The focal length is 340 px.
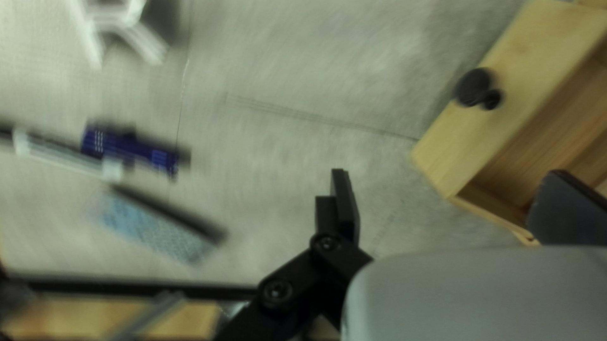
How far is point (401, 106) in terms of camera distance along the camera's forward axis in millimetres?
382

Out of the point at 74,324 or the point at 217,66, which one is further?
the point at 74,324

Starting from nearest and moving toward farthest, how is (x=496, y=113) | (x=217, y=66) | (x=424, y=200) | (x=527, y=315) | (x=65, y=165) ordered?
(x=527, y=315)
(x=496, y=113)
(x=217, y=66)
(x=65, y=165)
(x=424, y=200)

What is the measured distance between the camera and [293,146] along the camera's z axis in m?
0.388

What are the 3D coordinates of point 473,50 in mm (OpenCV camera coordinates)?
(179, -128, 357)

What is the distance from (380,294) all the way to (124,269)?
1.561 ft

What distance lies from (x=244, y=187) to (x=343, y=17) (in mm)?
218

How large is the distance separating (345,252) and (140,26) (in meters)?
0.260

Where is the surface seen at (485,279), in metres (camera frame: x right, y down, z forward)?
(0.039, 0.024, 0.073)

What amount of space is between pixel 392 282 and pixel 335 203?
0.175 ft

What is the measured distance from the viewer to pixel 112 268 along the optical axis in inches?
17.82

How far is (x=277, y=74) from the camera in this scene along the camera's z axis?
1.105ft

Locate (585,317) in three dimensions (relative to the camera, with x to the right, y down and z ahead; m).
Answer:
(0.054, 0.028, 0.065)

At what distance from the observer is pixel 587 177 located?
0.363 metres

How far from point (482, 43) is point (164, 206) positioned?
401mm

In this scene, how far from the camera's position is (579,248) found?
0.271 feet

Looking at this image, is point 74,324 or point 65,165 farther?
point 74,324

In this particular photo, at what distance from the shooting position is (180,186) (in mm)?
395

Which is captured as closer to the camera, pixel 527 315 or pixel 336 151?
pixel 527 315

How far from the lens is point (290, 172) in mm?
410

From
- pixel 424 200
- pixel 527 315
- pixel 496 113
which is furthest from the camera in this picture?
pixel 424 200

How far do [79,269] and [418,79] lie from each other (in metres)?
0.484

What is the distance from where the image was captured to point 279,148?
1.270ft
